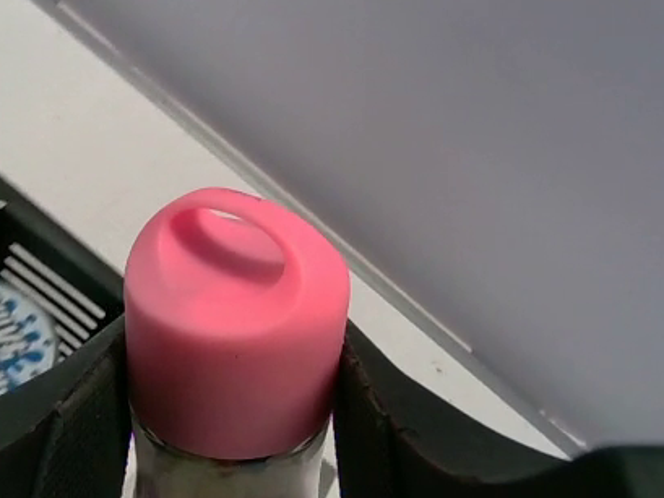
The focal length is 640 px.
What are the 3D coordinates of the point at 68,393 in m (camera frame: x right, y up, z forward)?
(-0.040, -0.022, 0.094)

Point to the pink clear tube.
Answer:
(234, 349)

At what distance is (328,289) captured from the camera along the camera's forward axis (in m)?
0.109

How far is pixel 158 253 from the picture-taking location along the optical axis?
11.0 centimetres

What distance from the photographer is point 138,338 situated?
109mm

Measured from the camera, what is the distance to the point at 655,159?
0.421 m

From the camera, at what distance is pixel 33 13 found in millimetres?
473

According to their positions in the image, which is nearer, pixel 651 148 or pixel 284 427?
pixel 284 427

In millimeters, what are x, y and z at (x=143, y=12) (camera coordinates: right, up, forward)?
(-149, 188, 493)

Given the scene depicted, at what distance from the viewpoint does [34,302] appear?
0.270 meters

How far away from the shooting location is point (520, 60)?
16.21 inches

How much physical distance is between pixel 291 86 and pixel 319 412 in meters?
0.402

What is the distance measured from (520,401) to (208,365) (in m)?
0.519

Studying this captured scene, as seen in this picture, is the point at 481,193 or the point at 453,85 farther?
the point at 481,193

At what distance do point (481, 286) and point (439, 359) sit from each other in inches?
2.74

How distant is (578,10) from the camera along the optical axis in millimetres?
382

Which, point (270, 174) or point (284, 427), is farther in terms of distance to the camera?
point (270, 174)

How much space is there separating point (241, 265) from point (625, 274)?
436 mm
